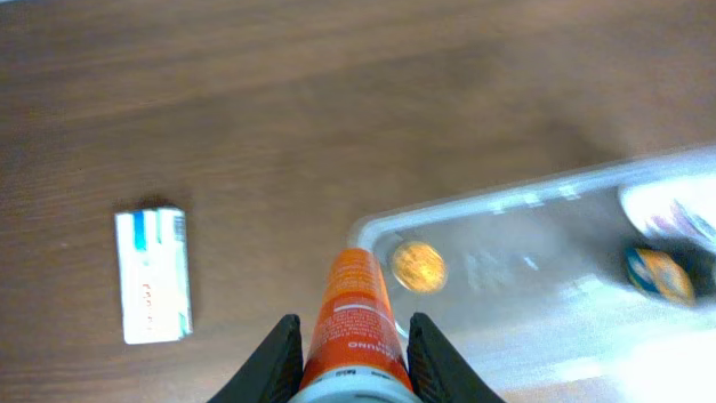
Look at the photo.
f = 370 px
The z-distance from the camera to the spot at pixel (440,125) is 37.4 cm.
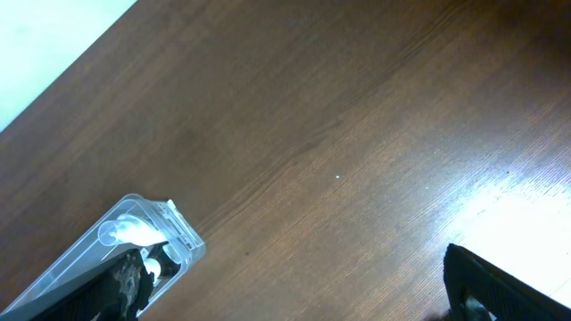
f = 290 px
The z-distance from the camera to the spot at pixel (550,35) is 43.4 cm.
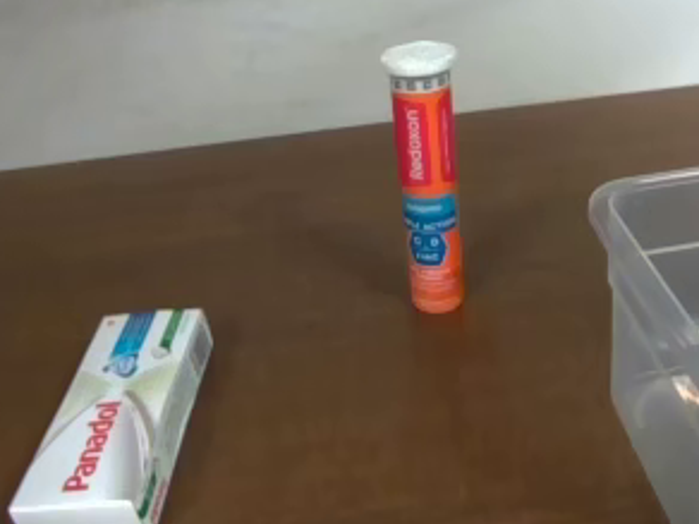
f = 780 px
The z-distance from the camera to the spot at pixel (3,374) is 41.1 cm.
